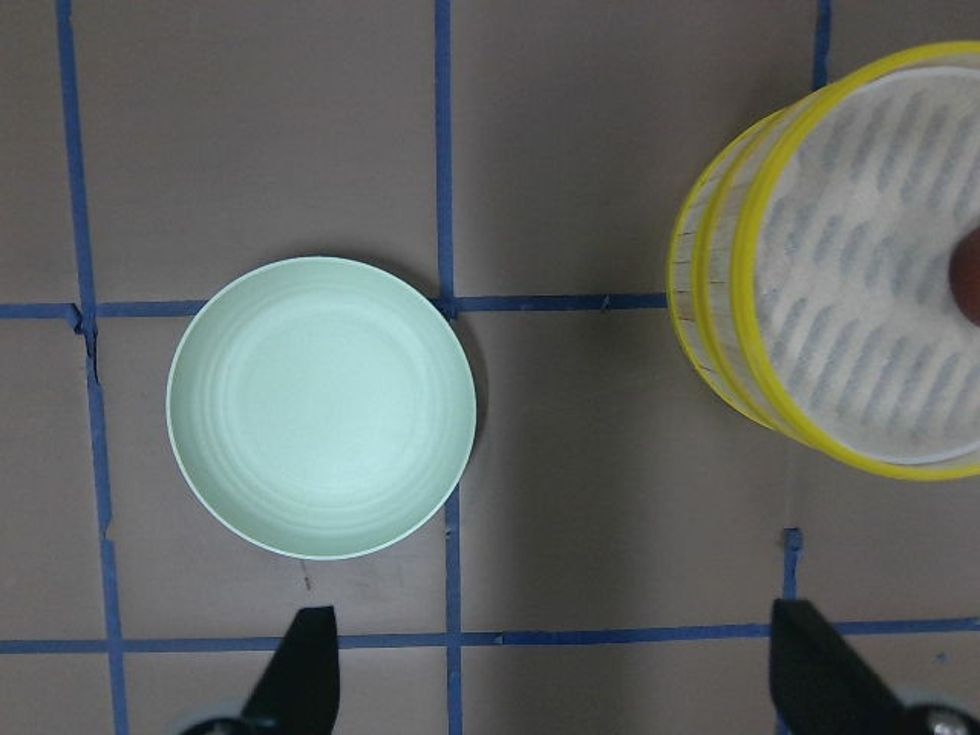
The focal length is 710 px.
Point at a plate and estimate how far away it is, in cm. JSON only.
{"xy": [320, 408], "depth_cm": 48.9}
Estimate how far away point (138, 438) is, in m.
0.493
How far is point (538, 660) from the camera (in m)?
0.518
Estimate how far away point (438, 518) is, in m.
0.504
